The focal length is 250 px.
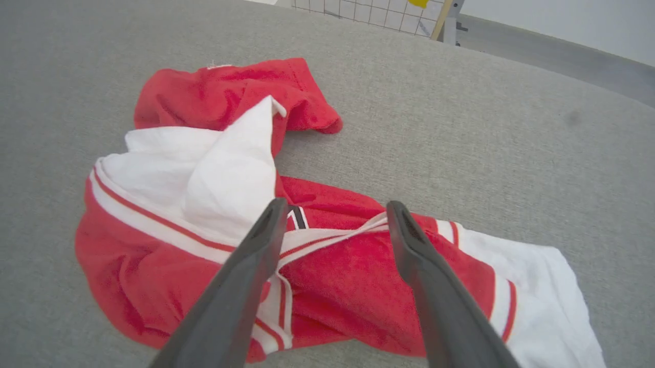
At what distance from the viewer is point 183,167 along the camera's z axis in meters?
0.154

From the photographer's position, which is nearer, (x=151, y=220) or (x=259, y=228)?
(x=259, y=228)

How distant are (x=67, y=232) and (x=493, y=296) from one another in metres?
0.294

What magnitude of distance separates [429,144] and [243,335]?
8.10 inches

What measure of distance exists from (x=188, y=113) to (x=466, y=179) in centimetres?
22.1

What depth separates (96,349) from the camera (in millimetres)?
154

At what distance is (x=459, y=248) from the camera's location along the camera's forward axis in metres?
0.172

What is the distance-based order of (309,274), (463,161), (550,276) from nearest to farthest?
(309,274), (550,276), (463,161)

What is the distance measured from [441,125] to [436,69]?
84 mm

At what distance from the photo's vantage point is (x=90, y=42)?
0.268 meters

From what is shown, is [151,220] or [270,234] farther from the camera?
[151,220]

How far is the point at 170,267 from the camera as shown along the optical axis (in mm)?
133

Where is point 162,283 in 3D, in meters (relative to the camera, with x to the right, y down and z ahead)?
(-0.085, 0.052, 0.129)

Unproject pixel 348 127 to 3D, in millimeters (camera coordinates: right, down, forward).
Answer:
(19, -49, 225)

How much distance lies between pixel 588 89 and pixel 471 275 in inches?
12.16

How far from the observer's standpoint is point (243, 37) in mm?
281

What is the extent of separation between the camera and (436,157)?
0.215 metres

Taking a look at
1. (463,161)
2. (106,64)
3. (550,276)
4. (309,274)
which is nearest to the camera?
(309,274)

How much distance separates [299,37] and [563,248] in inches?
12.69

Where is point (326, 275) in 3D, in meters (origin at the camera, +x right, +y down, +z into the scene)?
(0.000, 0.052, 0.142)

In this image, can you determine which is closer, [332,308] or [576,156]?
[332,308]

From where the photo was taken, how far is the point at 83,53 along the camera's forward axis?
10.14 inches

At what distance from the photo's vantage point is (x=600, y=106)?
274 mm
